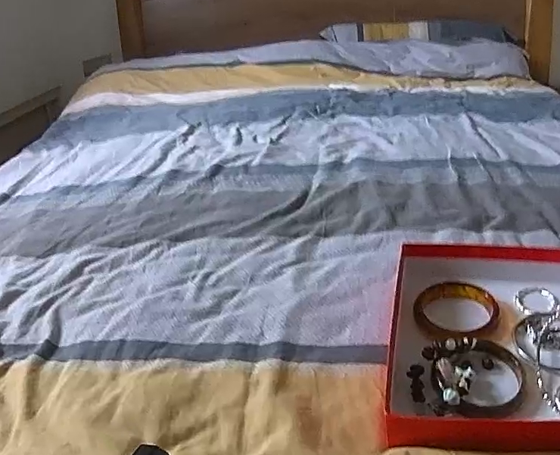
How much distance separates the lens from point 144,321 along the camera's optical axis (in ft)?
1.423

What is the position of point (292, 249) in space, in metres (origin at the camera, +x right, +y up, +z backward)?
(0.014, -0.024, -0.520)

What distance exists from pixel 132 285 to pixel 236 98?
0.960m

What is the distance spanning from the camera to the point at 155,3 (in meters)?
1.895

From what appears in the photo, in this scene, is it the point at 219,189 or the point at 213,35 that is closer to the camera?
the point at 219,189

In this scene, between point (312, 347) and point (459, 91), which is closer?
point (312, 347)

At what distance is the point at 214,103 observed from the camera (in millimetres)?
1331

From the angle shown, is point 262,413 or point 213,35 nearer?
point 262,413

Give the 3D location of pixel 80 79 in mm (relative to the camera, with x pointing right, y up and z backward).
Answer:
(-1031, 781, -2154)

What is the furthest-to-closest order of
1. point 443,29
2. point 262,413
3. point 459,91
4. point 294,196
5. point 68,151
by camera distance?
point 443,29 > point 459,91 > point 68,151 > point 294,196 > point 262,413

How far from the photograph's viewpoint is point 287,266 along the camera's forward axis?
0.492 meters

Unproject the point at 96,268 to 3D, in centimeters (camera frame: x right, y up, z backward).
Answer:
(-22.7, -4.1, -54.3)

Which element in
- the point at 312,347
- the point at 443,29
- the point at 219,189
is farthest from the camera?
the point at 443,29

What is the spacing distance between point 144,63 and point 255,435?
1.707 metres

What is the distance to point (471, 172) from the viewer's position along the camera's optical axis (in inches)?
26.16

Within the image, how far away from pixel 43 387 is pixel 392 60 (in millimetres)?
1508

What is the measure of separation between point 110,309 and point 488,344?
14.34 inches

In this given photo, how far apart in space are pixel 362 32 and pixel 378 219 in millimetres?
1416

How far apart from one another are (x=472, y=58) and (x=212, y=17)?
3.542 feet

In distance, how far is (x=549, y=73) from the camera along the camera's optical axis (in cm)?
174.0

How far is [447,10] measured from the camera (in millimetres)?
1680

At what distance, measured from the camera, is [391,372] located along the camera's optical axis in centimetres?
30.6

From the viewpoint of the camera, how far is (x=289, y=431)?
0.955ft
